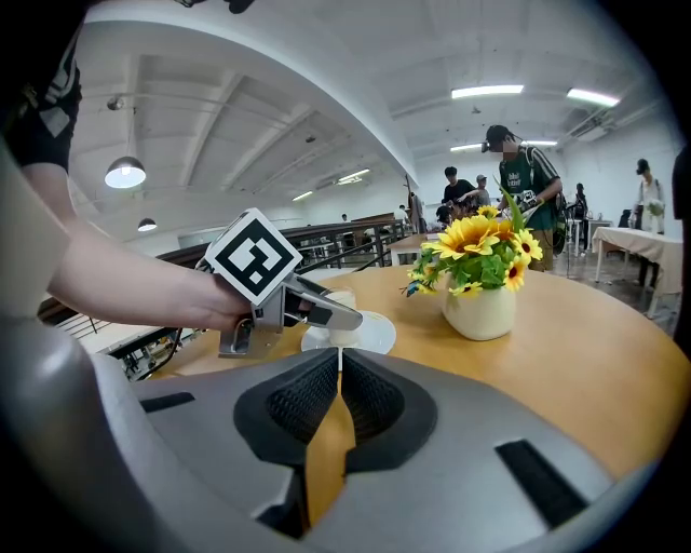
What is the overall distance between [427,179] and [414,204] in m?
4.038

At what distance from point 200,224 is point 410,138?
7463 mm

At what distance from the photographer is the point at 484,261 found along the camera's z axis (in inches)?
6.04

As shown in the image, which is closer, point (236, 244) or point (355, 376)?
point (355, 376)

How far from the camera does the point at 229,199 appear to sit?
524.5 centimetres

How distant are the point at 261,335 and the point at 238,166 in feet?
19.922

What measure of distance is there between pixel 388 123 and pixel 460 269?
152.04 inches

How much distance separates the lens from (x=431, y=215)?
5521 millimetres

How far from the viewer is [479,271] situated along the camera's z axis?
16.2 cm

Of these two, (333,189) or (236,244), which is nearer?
(236,244)

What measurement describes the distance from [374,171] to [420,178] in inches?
68.93

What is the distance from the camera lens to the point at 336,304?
0.204 metres

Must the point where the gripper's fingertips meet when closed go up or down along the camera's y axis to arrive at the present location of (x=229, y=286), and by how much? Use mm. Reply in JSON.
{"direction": "up", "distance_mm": 38}

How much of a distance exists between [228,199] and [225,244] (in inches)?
284.66

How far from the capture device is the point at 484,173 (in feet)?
12.762

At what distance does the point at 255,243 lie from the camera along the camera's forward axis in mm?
134

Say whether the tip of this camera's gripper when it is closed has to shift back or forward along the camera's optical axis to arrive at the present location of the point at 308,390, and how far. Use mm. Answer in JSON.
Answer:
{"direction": "back", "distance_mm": 33}

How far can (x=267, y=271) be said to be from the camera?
141mm

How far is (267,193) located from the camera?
6050 mm

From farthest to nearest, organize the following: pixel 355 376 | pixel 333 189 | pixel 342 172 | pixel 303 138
pixel 333 189 → pixel 342 172 → pixel 303 138 → pixel 355 376

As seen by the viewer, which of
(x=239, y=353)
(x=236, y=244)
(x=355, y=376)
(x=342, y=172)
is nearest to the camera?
(x=355, y=376)

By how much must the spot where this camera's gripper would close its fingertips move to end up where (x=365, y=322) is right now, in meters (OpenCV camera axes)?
(0.046, 0.038, 0.180)

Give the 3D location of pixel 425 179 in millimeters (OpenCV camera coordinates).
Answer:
(2986, -3361, 5153)

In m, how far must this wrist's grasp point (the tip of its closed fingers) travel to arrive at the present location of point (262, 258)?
0.098

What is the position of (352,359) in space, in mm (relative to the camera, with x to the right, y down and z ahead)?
(5, 51, 90)

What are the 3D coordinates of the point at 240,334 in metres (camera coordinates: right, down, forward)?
(-0.122, 0.073, 0.167)
